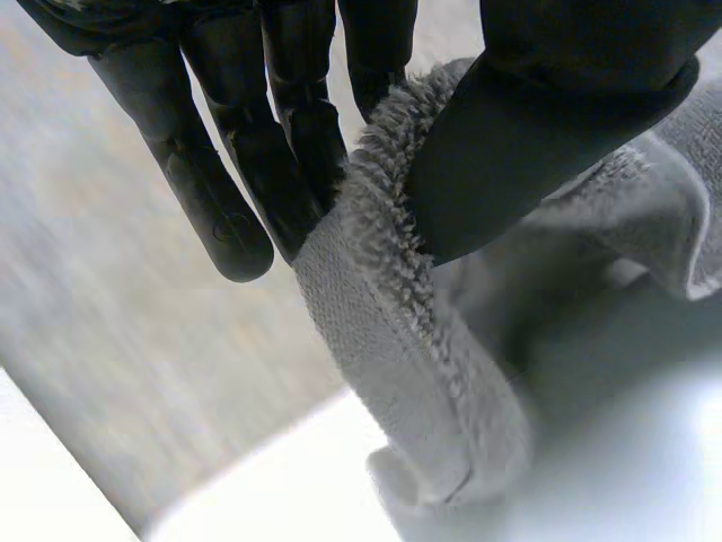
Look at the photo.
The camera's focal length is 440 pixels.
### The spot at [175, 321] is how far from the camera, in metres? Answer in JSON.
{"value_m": 0.579}

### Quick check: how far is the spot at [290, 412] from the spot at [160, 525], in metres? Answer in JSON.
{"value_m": 0.226}

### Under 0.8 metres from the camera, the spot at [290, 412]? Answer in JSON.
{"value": true}

